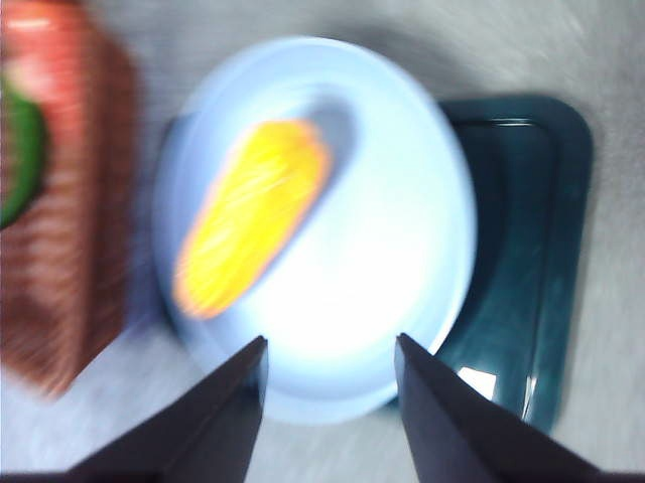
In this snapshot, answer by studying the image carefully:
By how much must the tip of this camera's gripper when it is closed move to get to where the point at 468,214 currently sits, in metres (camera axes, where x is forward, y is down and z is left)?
(0.061, -0.040, -0.055)

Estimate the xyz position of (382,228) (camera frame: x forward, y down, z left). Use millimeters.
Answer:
(230, -6, -26)

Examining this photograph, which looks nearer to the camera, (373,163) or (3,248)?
(373,163)

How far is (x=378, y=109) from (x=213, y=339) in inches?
6.70

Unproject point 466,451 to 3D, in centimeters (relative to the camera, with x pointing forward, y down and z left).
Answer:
(7.4, 3.4, -2.2)

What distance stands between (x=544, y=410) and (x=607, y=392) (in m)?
0.025

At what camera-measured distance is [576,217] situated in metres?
0.184

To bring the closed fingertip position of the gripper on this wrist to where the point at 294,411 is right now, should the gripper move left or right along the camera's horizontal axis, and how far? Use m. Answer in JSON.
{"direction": "left", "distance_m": 0.020}

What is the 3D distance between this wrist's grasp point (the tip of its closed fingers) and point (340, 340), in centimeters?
12.8

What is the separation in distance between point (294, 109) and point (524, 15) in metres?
0.119

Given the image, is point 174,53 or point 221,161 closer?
point 221,161

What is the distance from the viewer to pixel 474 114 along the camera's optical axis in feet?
0.672

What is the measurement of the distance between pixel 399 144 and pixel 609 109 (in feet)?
0.281

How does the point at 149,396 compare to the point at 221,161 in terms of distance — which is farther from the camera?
the point at 149,396

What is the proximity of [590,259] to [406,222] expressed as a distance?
0.259 feet

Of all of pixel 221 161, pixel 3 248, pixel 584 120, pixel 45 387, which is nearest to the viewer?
pixel 584 120

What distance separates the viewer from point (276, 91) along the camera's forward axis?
24.9 cm

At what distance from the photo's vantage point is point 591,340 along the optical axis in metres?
0.188

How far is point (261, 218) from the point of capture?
8.99 inches

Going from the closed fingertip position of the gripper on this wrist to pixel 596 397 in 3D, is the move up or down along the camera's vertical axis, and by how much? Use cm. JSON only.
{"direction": "down", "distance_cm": 3.6}

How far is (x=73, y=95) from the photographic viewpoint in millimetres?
285

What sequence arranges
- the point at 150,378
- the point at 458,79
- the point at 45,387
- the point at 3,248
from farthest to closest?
1. the point at 3,248
2. the point at 150,378
3. the point at 45,387
4. the point at 458,79

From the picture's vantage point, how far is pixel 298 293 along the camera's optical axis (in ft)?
0.860

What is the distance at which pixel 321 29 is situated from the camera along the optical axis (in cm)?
25.2

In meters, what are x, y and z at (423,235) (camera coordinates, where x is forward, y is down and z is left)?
(0.216, -0.002, -0.044)

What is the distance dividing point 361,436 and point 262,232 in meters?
0.124

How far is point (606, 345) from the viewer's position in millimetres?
185
